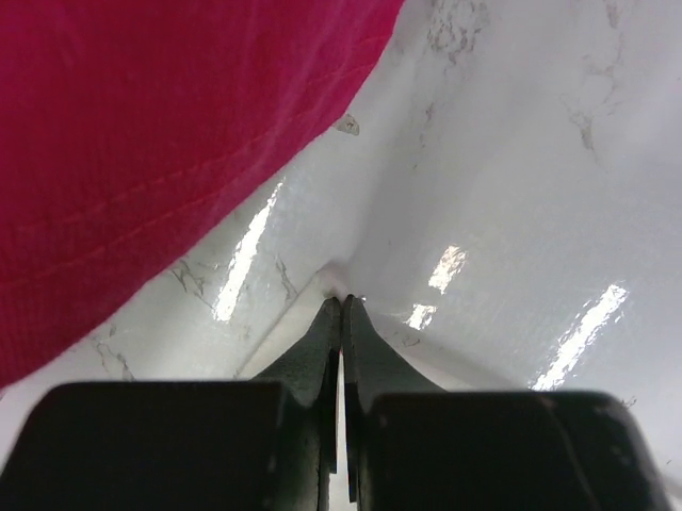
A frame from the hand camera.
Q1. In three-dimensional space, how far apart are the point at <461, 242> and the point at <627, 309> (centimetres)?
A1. Around 6.5 centimetres.

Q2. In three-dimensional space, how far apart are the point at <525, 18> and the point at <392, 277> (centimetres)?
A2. Around 8.9 centimetres.

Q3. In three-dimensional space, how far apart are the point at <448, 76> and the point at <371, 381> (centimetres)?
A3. Around 9.5 centimetres.

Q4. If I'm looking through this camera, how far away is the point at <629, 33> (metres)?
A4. Maybe 0.118 metres.

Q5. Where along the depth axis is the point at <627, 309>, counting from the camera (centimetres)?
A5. 14.8 centimetres, roughly.

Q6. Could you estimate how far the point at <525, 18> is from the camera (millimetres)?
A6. That's 119 millimetres.

